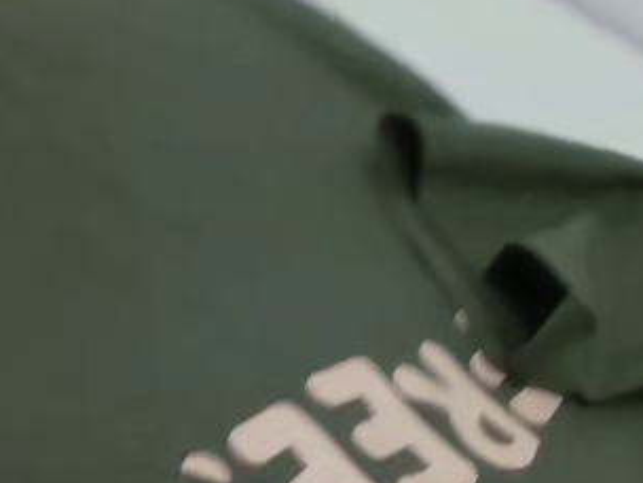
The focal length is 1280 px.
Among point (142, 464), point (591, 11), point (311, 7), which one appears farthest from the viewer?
point (591, 11)

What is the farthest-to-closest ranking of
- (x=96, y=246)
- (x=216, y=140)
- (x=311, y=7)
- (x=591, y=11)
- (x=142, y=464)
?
1. (x=591, y=11)
2. (x=311, y=7)
3. (x=216, y=140)
4. (x=96, y=246)
5. (x=142, y=464)

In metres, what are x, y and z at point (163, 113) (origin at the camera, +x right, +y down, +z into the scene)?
(-0.060, -0.049, 0.488)

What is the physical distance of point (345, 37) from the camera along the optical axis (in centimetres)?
61.6

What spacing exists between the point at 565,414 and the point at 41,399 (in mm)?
176

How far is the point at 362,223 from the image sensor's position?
0.473 metres

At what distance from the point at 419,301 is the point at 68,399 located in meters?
0.155

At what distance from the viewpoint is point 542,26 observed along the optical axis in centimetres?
87.4

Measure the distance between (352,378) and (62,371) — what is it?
0.089 metres

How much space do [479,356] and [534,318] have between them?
43 millimetres

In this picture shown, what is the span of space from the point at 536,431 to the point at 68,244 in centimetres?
15.2

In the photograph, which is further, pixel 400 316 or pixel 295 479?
pixel 400 316

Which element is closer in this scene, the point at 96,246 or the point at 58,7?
the point at 96,246

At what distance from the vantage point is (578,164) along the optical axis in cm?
51.3

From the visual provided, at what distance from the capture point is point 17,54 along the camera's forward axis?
47.9 centimetres

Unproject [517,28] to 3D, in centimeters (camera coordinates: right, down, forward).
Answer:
(12.8, -13.9, 84.0)

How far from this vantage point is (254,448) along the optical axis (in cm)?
32.9

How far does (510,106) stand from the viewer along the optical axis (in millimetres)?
691

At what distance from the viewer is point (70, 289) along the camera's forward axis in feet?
1.193

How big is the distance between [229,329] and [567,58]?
1.673 ft

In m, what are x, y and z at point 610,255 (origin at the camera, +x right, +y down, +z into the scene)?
(0.106, 0.005, 0.473)

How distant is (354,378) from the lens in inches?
14.87

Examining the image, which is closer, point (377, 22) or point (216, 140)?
point (216, 140)
